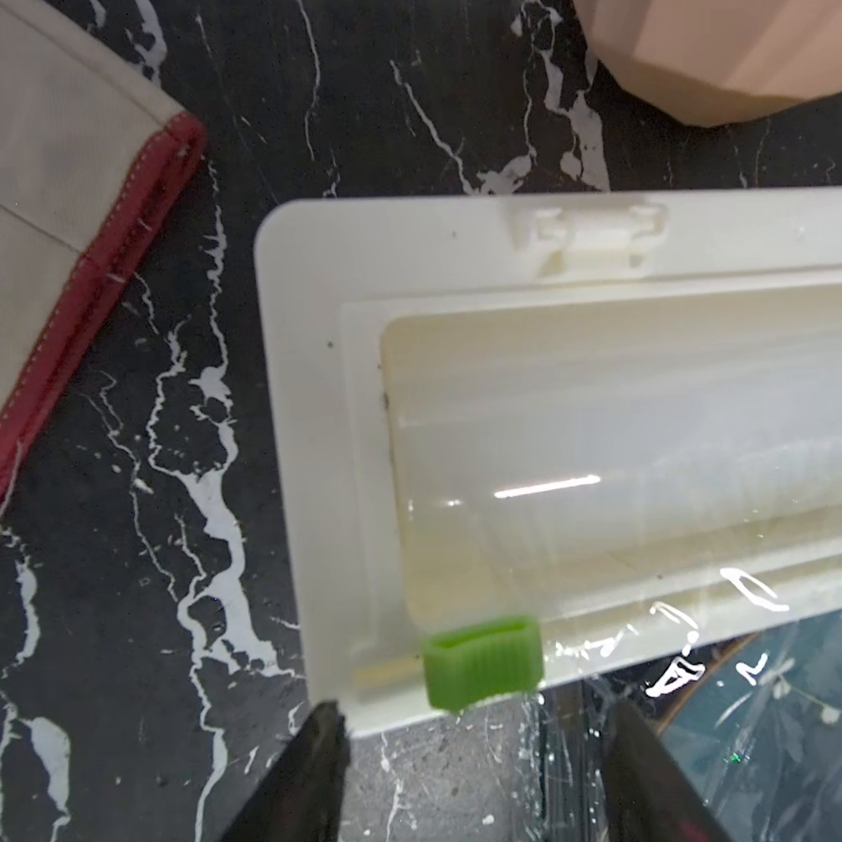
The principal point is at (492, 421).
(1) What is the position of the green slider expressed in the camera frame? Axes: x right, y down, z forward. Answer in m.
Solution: [0.001, 0.040, 0.098]
